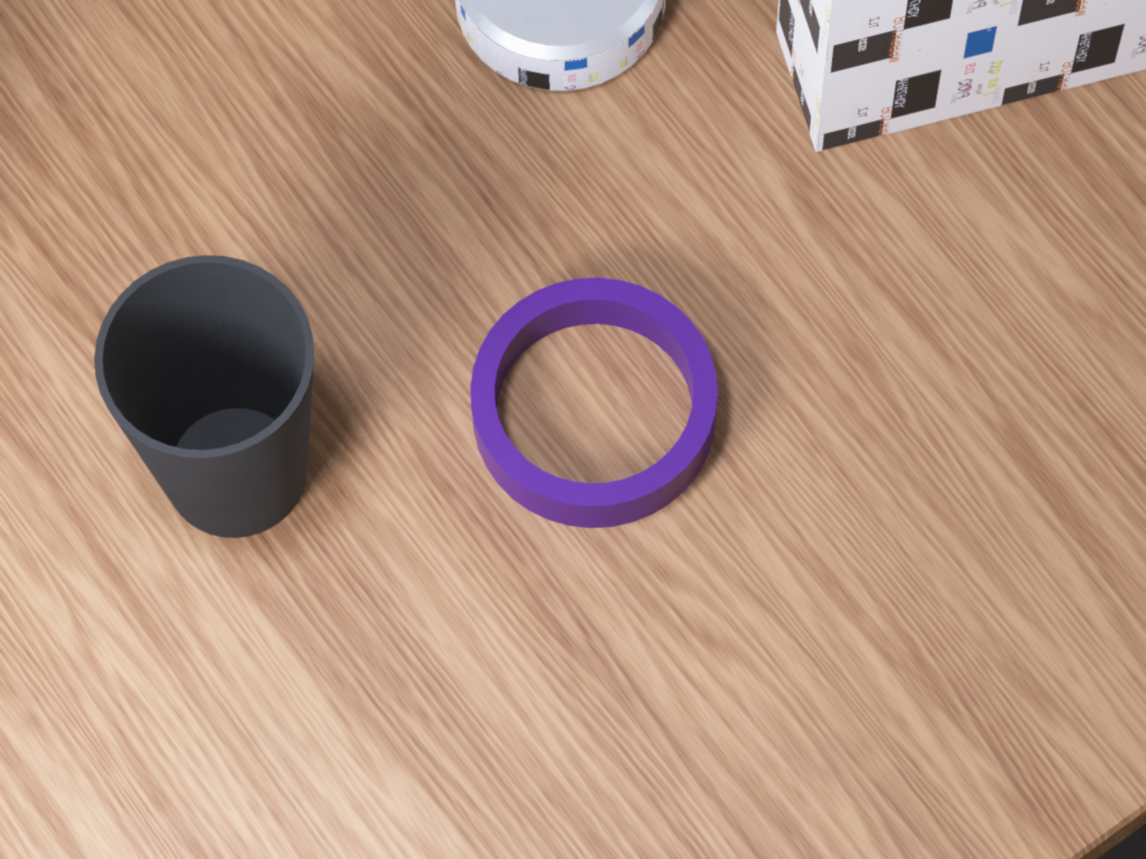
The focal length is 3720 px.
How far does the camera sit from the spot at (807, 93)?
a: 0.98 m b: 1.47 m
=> b: 1.47 m
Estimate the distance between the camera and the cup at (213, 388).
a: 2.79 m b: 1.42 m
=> b: 1.42 m
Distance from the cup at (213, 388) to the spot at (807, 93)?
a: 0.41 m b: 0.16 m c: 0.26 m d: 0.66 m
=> c: 0.26 m
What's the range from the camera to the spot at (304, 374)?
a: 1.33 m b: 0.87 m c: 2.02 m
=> a: 1.33 m
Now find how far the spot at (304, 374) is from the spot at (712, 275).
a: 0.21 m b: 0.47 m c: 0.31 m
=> a: 0.21 m
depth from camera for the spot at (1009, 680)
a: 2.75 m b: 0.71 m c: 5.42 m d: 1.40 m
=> d: 1.40 m
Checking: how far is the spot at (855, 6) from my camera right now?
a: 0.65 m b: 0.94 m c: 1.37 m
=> c: 1.37 m
